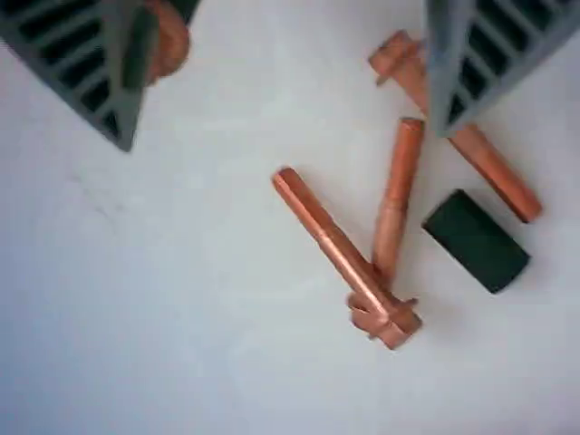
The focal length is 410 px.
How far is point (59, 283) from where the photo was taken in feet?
0.759

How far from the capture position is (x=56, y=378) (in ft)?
0.723

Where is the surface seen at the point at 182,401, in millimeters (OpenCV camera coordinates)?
(-54, 104, 229)

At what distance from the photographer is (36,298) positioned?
0.747ft

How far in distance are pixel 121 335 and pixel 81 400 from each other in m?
0.037

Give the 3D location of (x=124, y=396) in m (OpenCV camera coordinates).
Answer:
(-0.084, 0.099, 0.223)

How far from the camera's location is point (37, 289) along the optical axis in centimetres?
22.8

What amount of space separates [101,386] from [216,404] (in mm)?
63

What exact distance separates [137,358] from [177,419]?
0.129 ft

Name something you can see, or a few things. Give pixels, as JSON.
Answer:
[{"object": "sleeve", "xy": [476, 240]}]

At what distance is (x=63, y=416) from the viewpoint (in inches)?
8.48

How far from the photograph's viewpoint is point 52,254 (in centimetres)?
23.2

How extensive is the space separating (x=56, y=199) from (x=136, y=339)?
0.091 m

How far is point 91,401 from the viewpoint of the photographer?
0.721ft

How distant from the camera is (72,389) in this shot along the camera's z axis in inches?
8.65
